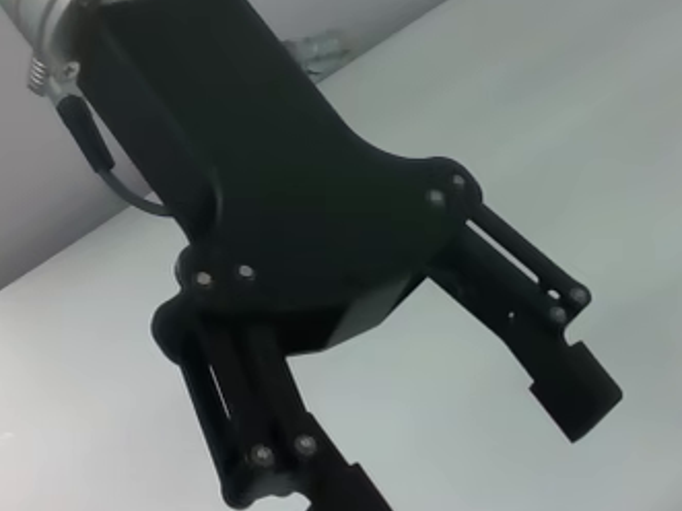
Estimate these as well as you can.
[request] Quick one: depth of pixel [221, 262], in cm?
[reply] 25.7
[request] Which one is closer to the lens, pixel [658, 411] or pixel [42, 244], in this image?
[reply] pixel [658, 411]
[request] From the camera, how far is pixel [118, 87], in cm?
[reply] 29.7
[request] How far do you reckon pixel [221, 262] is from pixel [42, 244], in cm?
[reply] 61.2
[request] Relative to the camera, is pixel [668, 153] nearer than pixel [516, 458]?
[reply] No
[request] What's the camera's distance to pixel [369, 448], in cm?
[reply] 51.7
